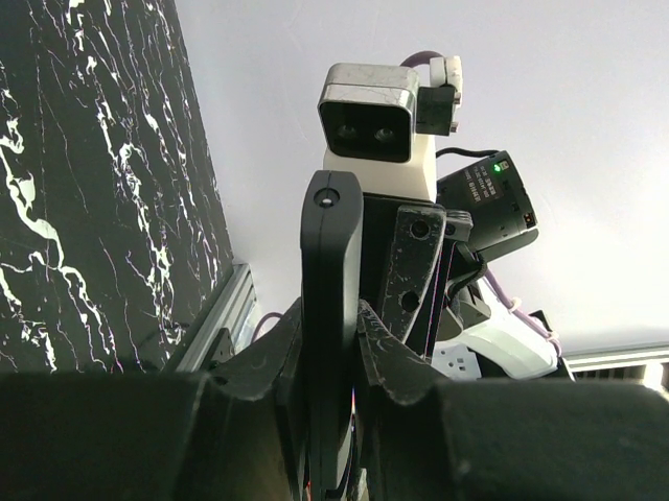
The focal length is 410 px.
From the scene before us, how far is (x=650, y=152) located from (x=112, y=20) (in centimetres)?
82.6

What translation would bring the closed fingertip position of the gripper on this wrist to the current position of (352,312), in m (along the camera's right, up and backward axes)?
(0.006, 0.006, 0.053)

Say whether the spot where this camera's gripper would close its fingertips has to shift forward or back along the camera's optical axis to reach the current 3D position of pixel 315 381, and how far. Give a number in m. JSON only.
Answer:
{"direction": "back", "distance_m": 0.051}

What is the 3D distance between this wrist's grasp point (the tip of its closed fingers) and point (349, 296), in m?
0.06

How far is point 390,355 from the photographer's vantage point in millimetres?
92

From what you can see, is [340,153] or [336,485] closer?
[336,485]

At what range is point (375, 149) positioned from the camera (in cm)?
19.8

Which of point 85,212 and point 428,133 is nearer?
point 428,133

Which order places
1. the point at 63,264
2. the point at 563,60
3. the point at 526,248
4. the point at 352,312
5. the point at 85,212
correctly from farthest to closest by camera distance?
1. the point at 526,248
2. the point at 563,60
3. the point at 85,212
4. the point at 63,264
5. the point at 352,312

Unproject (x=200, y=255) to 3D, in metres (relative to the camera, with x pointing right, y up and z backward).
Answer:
(-0.182, -0.001, -0.545)

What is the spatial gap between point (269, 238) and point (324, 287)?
68.8 cm

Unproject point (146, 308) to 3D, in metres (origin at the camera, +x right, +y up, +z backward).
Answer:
(-0.183, -0.052, -0.392)

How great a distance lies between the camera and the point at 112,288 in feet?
1.11

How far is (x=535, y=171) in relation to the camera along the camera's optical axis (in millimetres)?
716

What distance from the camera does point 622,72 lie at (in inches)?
25.86

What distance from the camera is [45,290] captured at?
265 millimetres

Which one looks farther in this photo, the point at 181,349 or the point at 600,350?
the point at 600,350

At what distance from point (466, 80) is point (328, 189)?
67.1 centimetres

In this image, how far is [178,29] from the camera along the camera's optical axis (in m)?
0.56

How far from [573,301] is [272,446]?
0.89 m

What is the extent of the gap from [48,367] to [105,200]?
0.14 metres

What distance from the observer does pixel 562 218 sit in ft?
2.45

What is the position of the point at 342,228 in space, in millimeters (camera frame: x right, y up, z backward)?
(1, 5, -83)

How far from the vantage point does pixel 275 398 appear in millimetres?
68

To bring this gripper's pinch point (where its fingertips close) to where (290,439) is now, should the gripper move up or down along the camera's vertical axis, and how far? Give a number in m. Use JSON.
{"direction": "down", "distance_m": 0.017}

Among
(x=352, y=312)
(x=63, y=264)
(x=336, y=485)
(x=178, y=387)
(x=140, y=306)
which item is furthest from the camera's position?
(x=140, y=306)

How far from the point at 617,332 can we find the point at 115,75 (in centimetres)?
96.9
